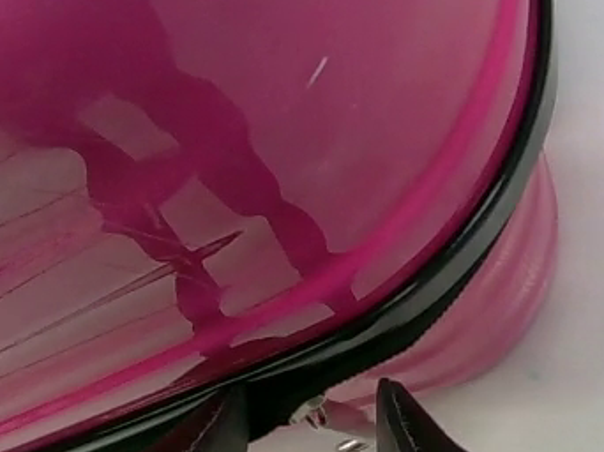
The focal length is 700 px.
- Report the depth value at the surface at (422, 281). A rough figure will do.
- About 12 cm.
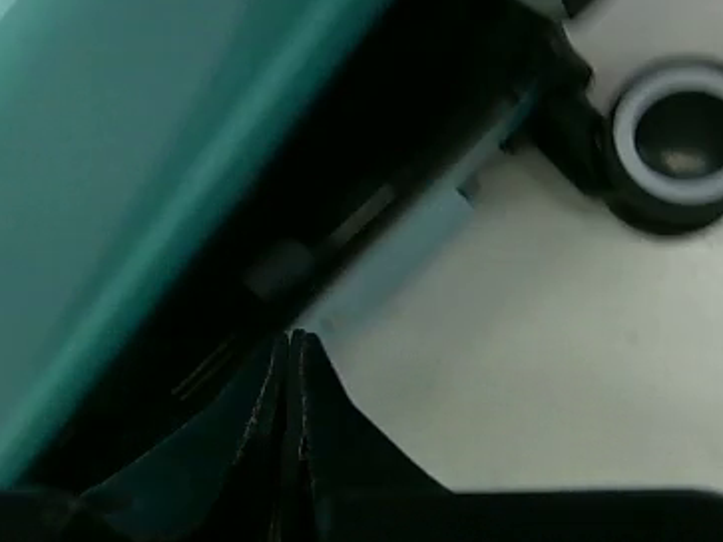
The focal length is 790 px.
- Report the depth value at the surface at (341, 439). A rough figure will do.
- About 9 cm.
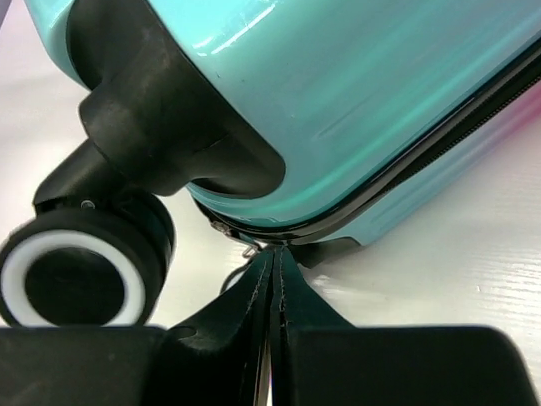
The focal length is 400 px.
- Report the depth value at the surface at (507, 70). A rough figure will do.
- About 17 cm.
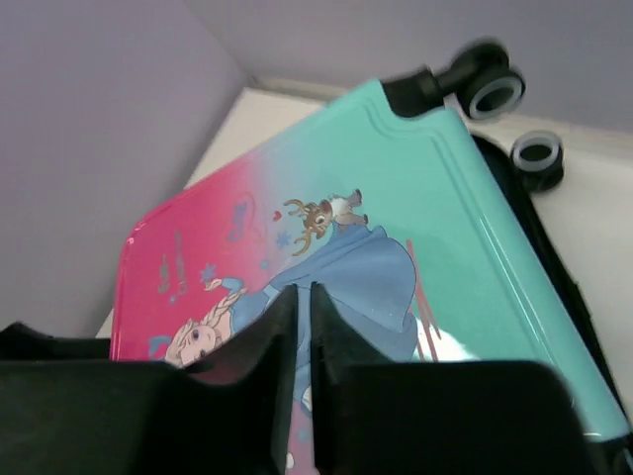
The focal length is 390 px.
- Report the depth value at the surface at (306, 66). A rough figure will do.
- About 69 cm.
